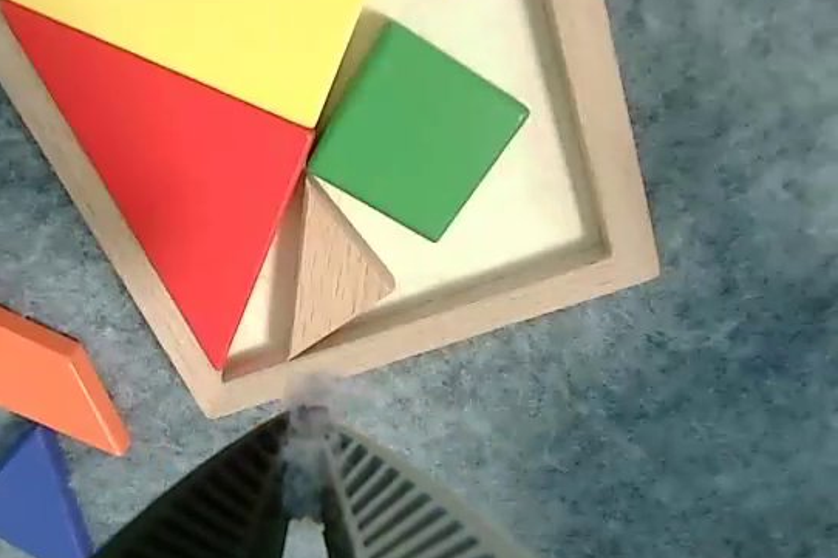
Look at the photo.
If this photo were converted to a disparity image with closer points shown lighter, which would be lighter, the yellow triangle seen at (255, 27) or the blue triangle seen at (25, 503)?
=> the yellow triangle
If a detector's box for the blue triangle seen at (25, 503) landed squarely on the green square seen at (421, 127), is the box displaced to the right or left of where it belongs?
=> right
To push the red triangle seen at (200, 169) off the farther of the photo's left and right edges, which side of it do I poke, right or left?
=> left
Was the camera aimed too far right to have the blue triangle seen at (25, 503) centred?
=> yes
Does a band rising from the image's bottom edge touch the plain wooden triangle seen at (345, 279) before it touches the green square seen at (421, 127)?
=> yes
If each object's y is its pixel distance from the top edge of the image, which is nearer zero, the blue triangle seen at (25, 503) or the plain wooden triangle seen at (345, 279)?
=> the plain wooden triangle
